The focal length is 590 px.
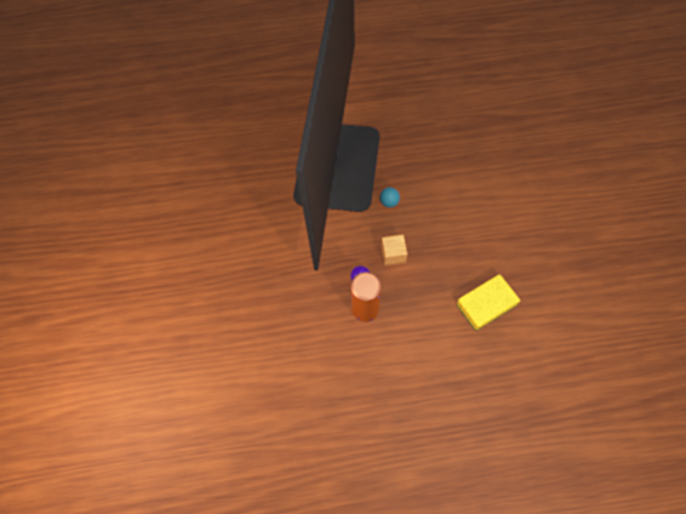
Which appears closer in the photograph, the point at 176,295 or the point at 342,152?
the point at 176,295

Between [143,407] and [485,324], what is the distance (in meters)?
0.67

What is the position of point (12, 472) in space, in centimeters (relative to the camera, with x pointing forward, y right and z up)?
(107.1, -59.4, -38.7)

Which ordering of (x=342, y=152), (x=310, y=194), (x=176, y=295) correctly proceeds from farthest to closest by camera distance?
(x=342, y=152) > (x=176, y=295) > (x=310, y=194)

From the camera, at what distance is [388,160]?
1323 millimetres

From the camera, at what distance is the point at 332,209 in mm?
1271

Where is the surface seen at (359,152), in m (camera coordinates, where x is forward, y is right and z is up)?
(1.322, 0.037, 0.234)

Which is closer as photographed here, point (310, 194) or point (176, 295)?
point (310, 194)

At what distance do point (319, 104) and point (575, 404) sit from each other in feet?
2.32

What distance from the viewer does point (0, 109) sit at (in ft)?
4.64

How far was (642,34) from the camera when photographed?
1453 millimetres

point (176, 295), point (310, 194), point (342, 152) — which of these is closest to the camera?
point (310, 194)

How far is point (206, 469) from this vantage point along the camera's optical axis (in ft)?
3.49

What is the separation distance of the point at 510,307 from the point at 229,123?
751 mm

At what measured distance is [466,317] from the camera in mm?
1162

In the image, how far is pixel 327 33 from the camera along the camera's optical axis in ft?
3.03

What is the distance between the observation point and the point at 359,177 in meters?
1.29

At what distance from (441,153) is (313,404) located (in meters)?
0.62

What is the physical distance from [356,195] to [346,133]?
16.3 cm

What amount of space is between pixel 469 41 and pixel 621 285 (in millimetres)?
691

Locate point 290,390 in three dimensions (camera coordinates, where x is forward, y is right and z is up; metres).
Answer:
(1.117, -0.099, -0.251)

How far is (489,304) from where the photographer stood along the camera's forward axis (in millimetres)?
1142
